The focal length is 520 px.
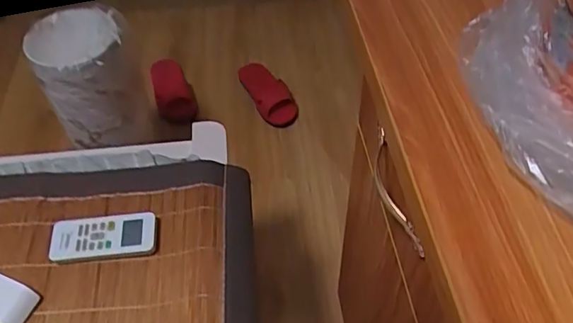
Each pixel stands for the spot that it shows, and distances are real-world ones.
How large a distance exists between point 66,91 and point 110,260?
1.250ft

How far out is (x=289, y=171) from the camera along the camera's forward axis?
3.795 ft

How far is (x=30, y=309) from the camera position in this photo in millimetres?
602

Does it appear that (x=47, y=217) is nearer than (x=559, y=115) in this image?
No

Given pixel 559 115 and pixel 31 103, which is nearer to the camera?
pixel 559 115

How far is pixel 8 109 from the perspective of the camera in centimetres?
126.1

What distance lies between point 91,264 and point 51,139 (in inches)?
28.40

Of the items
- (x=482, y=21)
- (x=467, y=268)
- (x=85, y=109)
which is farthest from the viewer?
(x=85, y=109)

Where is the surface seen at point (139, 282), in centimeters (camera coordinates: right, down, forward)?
(-17.6, 14.5, 61.9)

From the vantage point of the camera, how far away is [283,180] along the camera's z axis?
1181mm

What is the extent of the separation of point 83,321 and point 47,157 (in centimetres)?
27.3

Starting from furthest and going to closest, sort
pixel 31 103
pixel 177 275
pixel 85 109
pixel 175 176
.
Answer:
pixel 31 103, pixel 85 109, pixel 175 176, pixel 177 275

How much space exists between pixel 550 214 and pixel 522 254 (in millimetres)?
36

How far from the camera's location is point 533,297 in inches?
10.01

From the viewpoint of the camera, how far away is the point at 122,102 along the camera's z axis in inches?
36.21

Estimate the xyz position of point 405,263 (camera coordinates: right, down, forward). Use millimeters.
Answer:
(104, 88, 450)

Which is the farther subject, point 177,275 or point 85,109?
point 85,109

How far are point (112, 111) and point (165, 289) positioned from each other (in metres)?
0.43

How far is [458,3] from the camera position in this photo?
456mm

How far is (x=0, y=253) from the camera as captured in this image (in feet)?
2.09

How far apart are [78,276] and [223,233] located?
181 mm

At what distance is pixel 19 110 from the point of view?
4.128 ft

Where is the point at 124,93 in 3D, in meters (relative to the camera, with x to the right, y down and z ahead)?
(-0.287, -0.121, 0.912)
